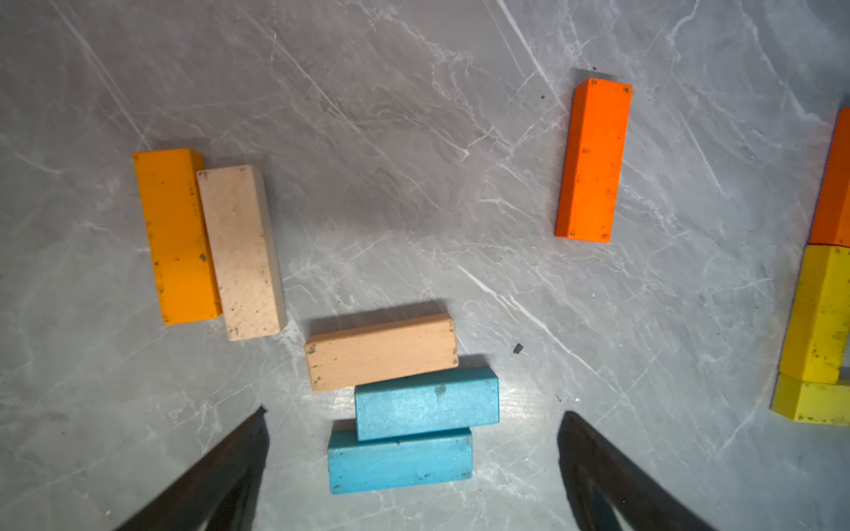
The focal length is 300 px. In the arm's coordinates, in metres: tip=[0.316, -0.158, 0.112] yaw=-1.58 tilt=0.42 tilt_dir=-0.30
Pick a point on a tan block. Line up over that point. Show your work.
Tan block: at (381, 352)
Going straight down, the gripper lands at: (397, 341)
Error right in the image ≈ -0.010 m
Error up in the image ≈ -0.006 m
Image right, in the arm's axes = (cos(yaw), sin(yaw)) = (cos(-1.58), sin(-1.58)) = (-0.009, -1.000)
Image up, in the arm's axes = (-sin(yaw), cos(yaw)) = (1.000, -0.009)
Move = error right * image right + error up * image up = -0.010 * (-0.009, -1.000) + (-0.006) * (1.000, -0.009) = (-0.006, 0.010) m
New position = tip + move = (0.316, -0.158) + (-0.006, 0.010) = (0.310, -0.148) m
Length of the move = sqrt((-0.006)^2 + 0.010^2) = 0.012 m
Lined up before moving (within 0.02 m)? 0.012 < 0.02, so yes
